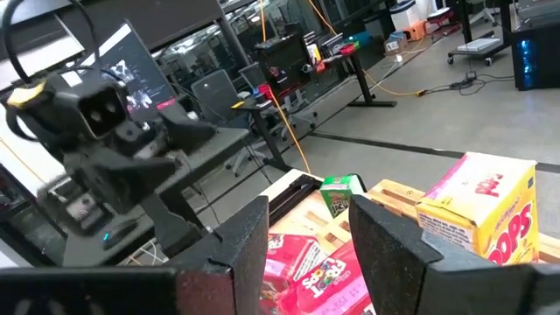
image from the wrist: is it up or down to get on the red box at pixel (x=329, y=292) Answer: Down
Say whether the arm needs to shift left or right to align with the red box at pixel (x=329, y=292). Answer: Right
Give the two-axis move, ignoring depth, that centers the gripper on the yellow box at pixel (x=477, y=208). I need it in cm. A rough figure will do. Answer: Right by 11 cm, down by 3 cm
